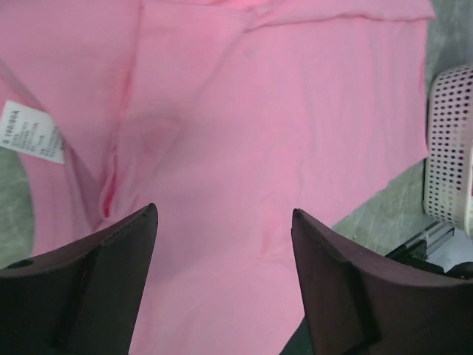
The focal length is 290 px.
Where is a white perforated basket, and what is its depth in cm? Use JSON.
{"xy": [447, 194], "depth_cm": 55.3}
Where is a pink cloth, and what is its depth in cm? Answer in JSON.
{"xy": [232, 114], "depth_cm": 29.0}
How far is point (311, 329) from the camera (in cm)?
11.1
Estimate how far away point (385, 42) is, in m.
0.432
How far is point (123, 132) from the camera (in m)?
0.232
